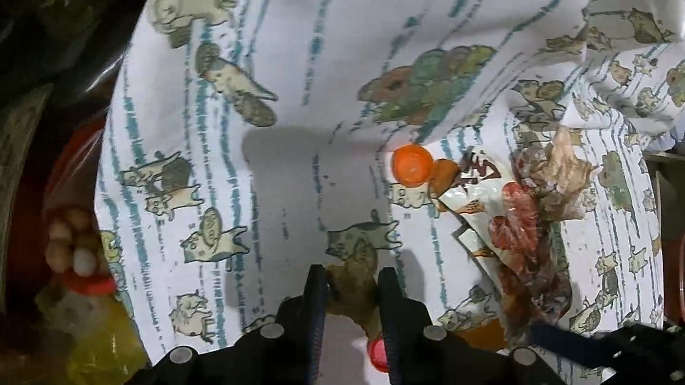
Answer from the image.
Out of the orange cap seen at x=411, y=161 and the cloth seen at x=324, y=20, which is closer in?
The cloth is closer to the camera.

Planning a pinch grasp on the orange cap seen at x=411, y=161: how wide is it? [millimeters]
About 30 millimetres, judging by the image.

How far off is the cloth seen at x=324, y=20 from the orange cap seen at x=411, y=161? [millimeters]
About 145 millimetres apart.

